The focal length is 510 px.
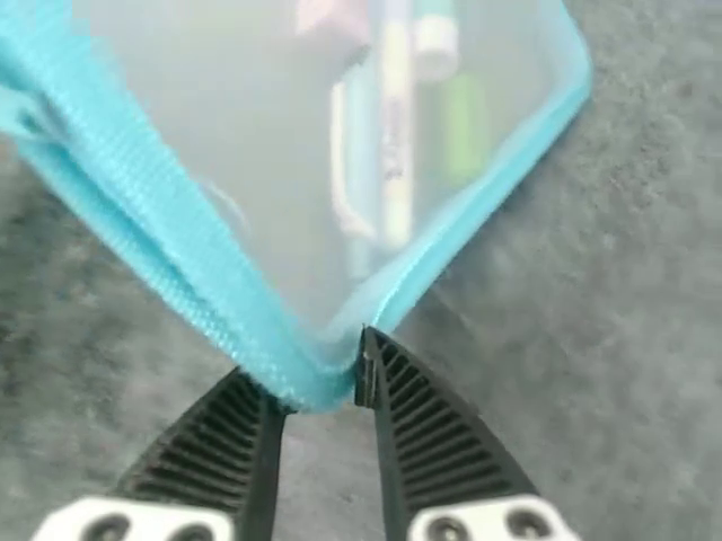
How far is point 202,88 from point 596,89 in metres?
0.167

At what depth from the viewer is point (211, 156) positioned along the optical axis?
0.183 meters

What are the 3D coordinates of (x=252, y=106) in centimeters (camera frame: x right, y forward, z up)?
(-4.4, 18.7, 6.0)

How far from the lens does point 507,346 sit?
0.206 metres

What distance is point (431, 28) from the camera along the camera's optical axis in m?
0.198

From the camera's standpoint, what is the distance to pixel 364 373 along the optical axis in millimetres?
122

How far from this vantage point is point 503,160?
197 mm

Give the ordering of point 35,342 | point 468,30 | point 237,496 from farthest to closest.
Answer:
point 468,30, point 35,342, point 237,496

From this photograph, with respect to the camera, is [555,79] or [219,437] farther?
[555,79]

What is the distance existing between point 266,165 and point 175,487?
12.9cm

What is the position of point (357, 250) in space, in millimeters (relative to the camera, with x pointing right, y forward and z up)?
(-6, 188, 7)

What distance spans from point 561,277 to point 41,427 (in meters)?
0.204

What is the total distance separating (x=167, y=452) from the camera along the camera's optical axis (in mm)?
87

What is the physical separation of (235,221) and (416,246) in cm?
6.6

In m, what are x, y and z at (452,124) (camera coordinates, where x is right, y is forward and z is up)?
(0.031, 0.198, 0.057)

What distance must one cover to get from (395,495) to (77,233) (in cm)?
15.6

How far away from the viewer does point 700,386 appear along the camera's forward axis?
21.7cm

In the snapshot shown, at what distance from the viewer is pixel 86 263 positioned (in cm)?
18.4

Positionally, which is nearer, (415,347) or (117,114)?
(117,114)

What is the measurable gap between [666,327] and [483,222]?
0.298 feet

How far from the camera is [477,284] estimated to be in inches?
8.14

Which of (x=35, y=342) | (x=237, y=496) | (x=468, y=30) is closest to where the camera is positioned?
(x=237, y=496)

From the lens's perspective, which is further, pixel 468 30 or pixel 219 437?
pixel 468 30
